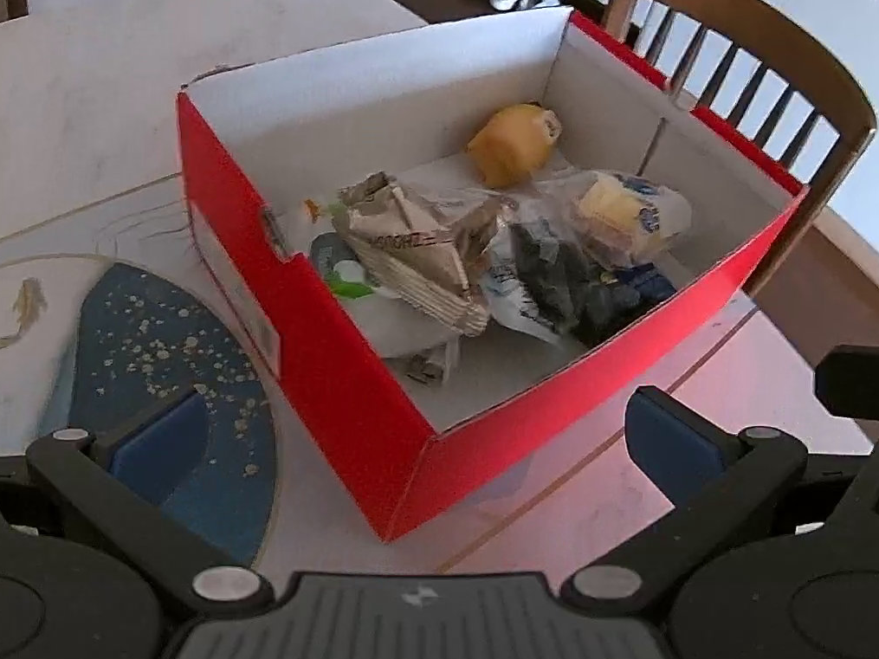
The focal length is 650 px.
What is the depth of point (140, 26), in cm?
53.2
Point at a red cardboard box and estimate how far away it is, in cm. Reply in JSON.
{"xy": [339, 354], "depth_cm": 22.8}
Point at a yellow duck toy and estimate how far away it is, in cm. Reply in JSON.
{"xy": [512, 142], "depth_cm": 41.5}
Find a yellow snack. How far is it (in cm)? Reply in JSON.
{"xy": [629, 211], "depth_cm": 35.8}
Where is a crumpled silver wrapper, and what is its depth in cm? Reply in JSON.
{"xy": [416, 250], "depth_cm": 29.0}
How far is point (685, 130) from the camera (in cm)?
38.4
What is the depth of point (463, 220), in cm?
30.3
